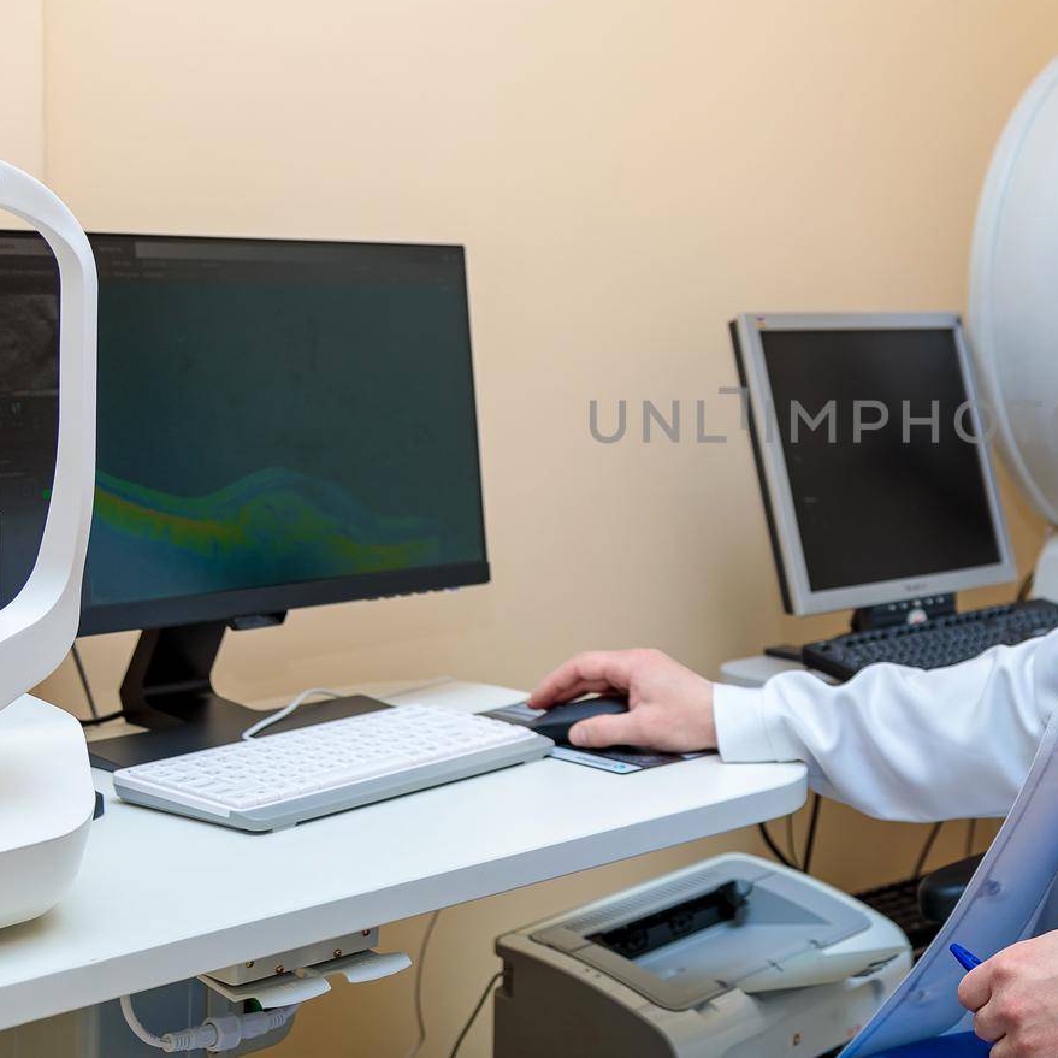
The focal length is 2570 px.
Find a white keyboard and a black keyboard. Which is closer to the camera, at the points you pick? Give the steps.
White keyboard: pixel (329, 768), depth ≈ 228.3 cm
Black keyboard: pixel (935, 639), depth ≈ 293.7 cm
Comparison: 228.3 < 293.7
Answer: white keyboard
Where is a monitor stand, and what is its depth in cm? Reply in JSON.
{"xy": [190, 698], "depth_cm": 249.4}
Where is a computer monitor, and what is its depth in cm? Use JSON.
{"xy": [225, 432], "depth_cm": 242.3}
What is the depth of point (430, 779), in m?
2.313
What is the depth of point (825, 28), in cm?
323.5
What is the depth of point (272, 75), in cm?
269.2
